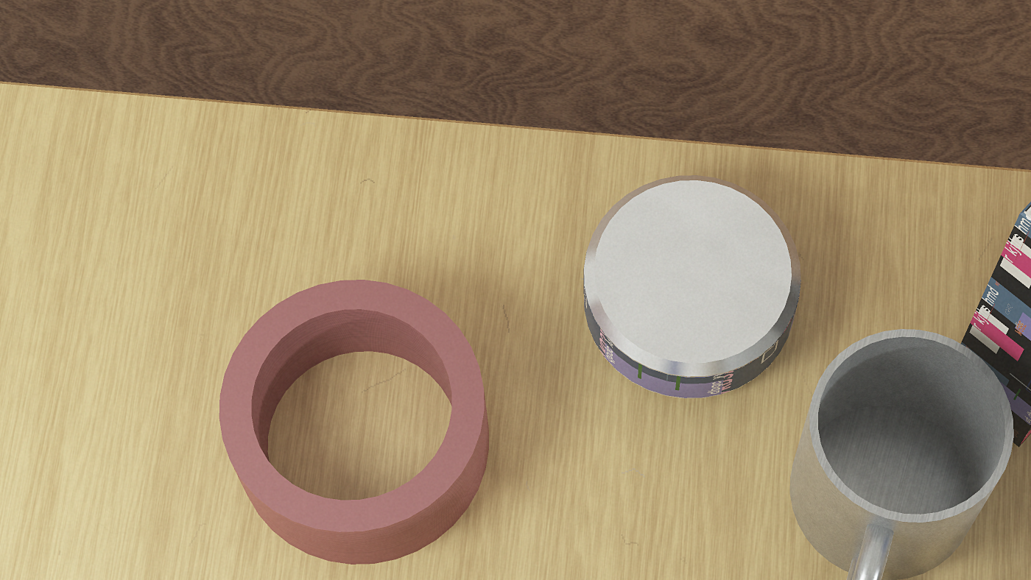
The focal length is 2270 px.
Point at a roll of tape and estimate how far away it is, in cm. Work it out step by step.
Position in the image: (322, 338)
Edges: (327, 283), (382, 561)
Apparent size = √((382 − 327)² + (561 − 283)²) = 283 px
Real size ≈ 10.9 cm
Distance = focal length × real size / apparent size = 2270 × 10.9 / 283 = 87.4 cm
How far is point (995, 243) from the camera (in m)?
0.926
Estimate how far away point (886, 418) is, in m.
0.896
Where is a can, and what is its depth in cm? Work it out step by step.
Position in the image: (691, 286)
Edges: (692, 175), (692, 397)
Apparent size = 397 − 175 = 222 px
Real size ≈ 8.8 cm
Distance = focal length × real size / apparent size = 2270 × 8.8 / 222 = 90.0 cm
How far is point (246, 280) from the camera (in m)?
0.929
